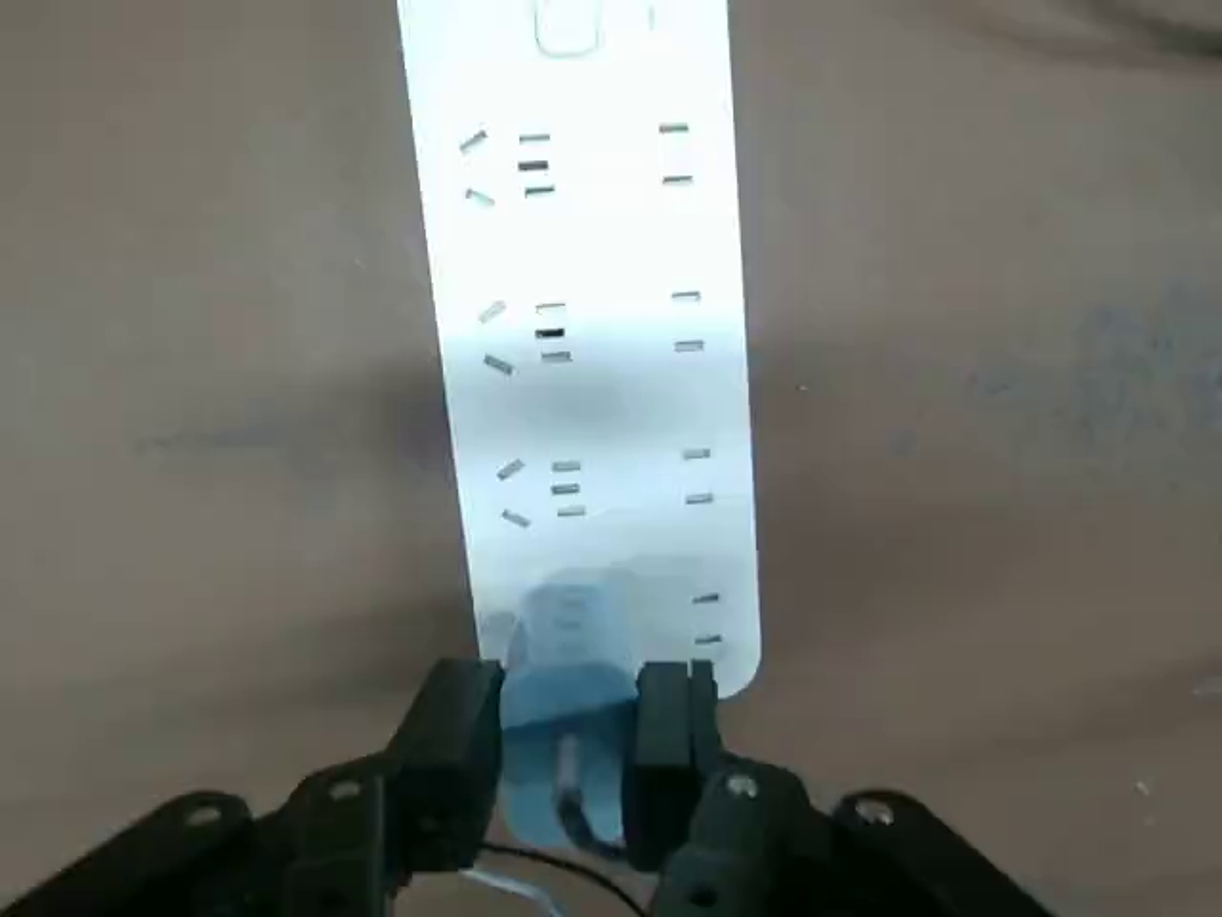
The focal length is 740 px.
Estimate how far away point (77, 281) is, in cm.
20.0
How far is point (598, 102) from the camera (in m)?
0.18
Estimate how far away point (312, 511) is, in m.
0.22
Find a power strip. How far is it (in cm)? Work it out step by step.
Pixel: (575, 119)
Edge pixels: (442, 354), (743, 337)
Apparent span = √((743 - 442)² + (354 - 337)²) = 301 px
True span ≈ 8.0 cm
Depth = focal length × true span / apparent span = 740 × 8.0 / 301 = 19.7 cm
